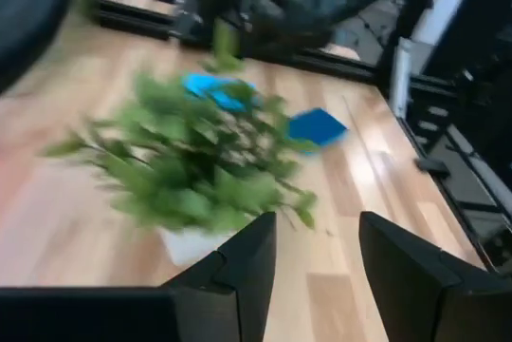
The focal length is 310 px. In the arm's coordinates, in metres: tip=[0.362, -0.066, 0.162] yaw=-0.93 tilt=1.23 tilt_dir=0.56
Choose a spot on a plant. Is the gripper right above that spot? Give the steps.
Plant: pixel (192, 171)
Where the gripper would land: below the picture
Gap right in the picture ≈ -0.064 m
Gap up in the picture ≈ 0.079 m
Picture right, in the arm's axes = (cos(yaw), sin(yaw)) = (cos(-0.93), sin(-0.93)) = (0.598, -0.802)
Picture up, in the arm's axes = (-sin(yaw), cos(yaw)) = (0.802, 0.598)
Move = gap right * picture right + gap up * picture up = -0.064 * (0.598, -0.802) + 0.079 * (0.802, 0.598) = (0.025, 0.099) m
Goal = tip + move = (0.362, -0.066) + (0.025, 0.099) = (0.387, 0.033) m
Distance to move = sqrt(0.025^2 + 0.099^2) = 0.102 m
Lined up (within 0.02 m)? 0.102 >= 0.02, so no
